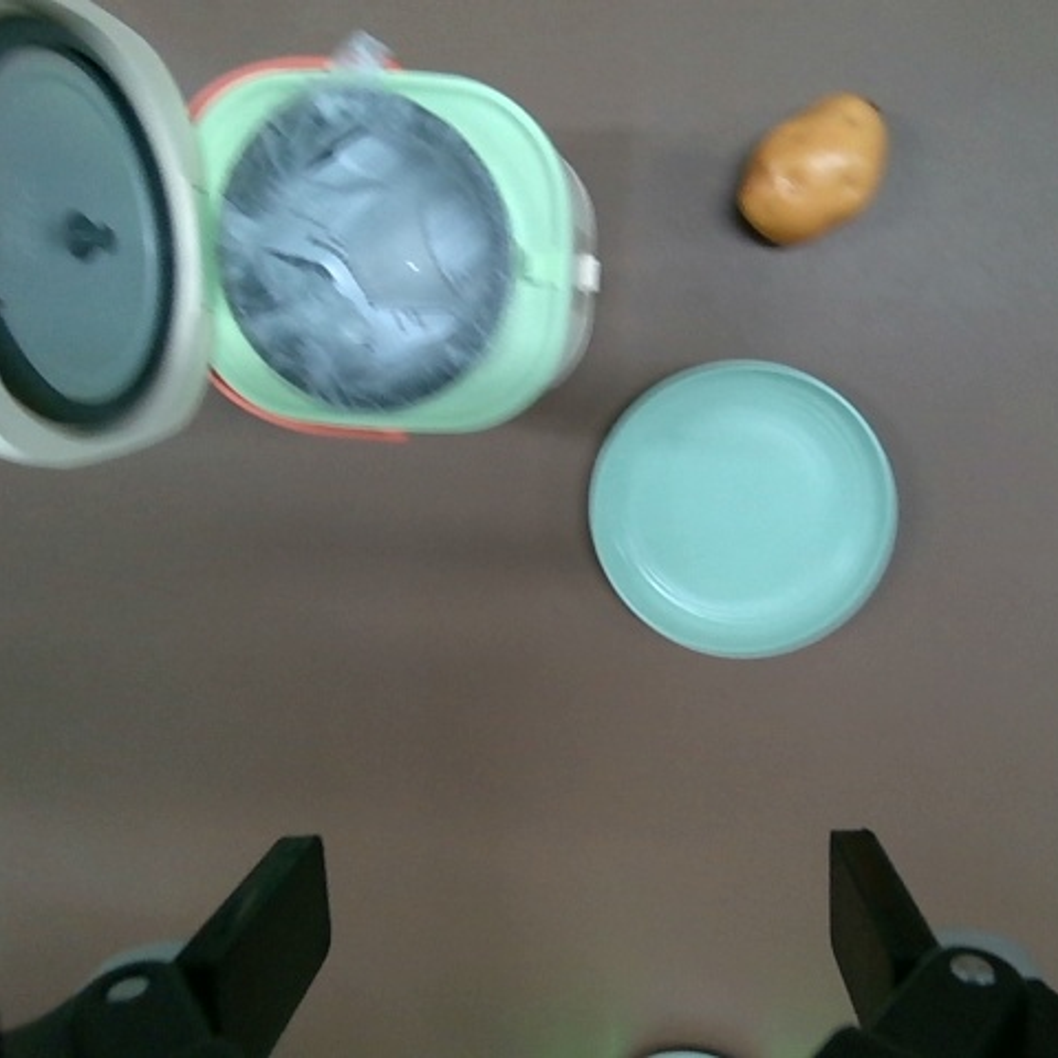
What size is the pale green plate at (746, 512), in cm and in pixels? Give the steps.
Real span ≈ 20.1 cm
Edge pixels: (591, 509), (895, 509)
Apparent span = 895 - 591 = 304 px
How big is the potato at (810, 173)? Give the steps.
Real span ≈ 9.2 cm
Edge pixels: (741, 213), (887, 130)
Apparent span = sqrt((887 - 741)^2 + (213 - 130)^2) = 168 px
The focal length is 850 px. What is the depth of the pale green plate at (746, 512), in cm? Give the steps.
Distance = focal length * real span / apparent span = 850 * 20.1 / 304 = 56.2 cm
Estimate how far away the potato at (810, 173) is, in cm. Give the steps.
Distance = focal length * real span / apparent span = 850 * 9.2 / 168 = 46.5 cm
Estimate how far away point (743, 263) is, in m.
0.543
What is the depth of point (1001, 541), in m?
0.573
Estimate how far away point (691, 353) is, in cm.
56.0
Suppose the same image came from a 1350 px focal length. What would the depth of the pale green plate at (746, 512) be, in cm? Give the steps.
Distance = focal length * real span / apparent span = 1350 * 20.1 / 304 = 89.3 cm
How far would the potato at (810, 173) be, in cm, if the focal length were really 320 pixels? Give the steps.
Distance = focal length * real span / apparent span = 320 * 9.2 / 168 = 17.5 cm
